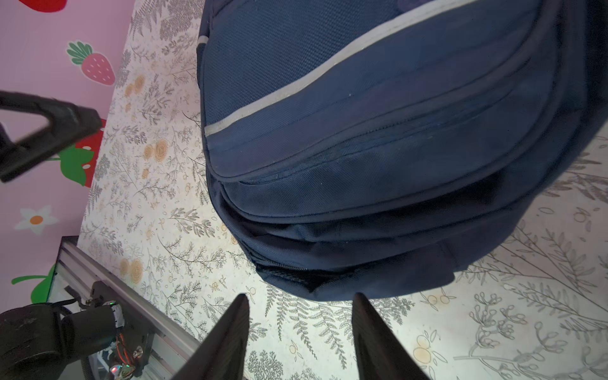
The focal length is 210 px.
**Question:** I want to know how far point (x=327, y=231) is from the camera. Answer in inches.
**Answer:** Estimated at 5.7 in.

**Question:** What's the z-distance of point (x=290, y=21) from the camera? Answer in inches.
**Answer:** Roughly 6.5 in.

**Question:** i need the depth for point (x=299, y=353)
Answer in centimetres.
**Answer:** 22.4 cm.

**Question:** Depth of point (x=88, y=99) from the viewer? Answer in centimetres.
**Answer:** Roughly 52.2 cm from the viewpoint.

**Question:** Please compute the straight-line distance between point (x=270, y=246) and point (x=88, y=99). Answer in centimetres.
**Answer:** Roughly 66.4 cm.

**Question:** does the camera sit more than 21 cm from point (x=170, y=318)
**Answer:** Yes.

